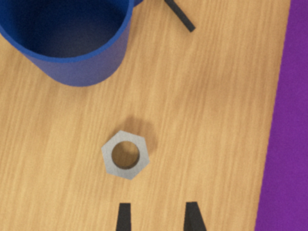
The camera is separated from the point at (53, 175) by 23.3 centimeters.
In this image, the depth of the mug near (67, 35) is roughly 23.8 centimeters.
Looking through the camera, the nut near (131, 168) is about 22.4 centimeters away.
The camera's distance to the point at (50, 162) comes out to 23.3 centimeters.
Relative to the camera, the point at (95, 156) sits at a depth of 24.0 centimeters.
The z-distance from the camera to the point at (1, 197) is 22.5 centimeters.
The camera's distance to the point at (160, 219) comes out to 24.6 centimeters.
